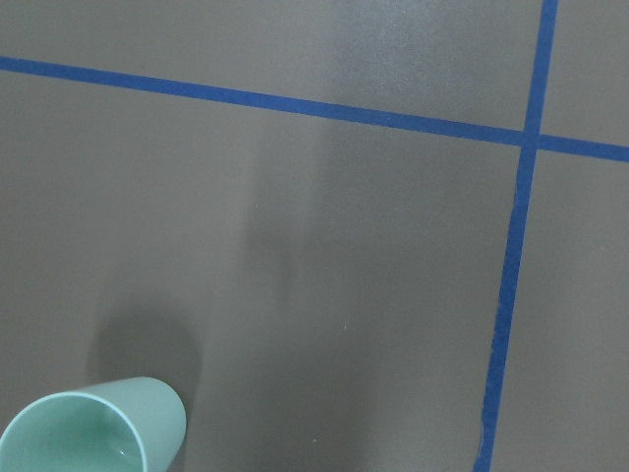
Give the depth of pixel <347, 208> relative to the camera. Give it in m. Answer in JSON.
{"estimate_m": 0.299}
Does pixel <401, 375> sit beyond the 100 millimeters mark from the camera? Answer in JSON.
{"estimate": true}
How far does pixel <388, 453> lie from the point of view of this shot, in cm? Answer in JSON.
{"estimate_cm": 28.3}
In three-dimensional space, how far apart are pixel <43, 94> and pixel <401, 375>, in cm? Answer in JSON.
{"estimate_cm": 31.4}
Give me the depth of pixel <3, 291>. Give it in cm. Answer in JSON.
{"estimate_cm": 31.2}
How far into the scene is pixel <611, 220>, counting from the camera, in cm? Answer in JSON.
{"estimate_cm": 28.6}
